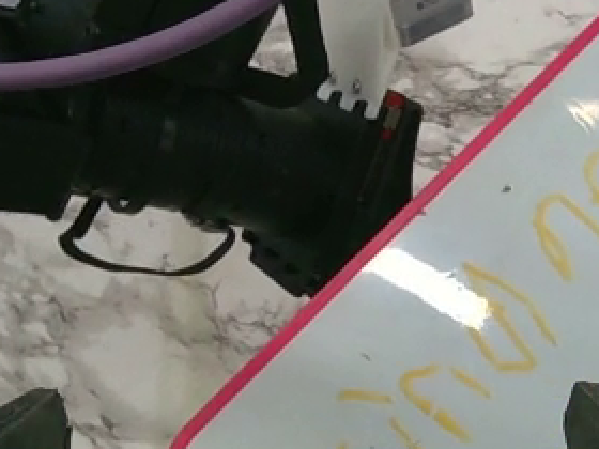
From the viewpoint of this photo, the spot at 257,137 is 0.336 m away.
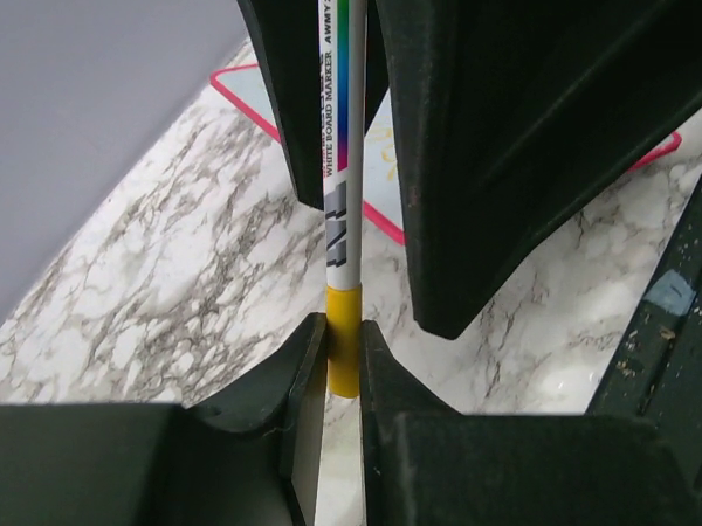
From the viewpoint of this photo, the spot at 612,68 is 0.078 m away.
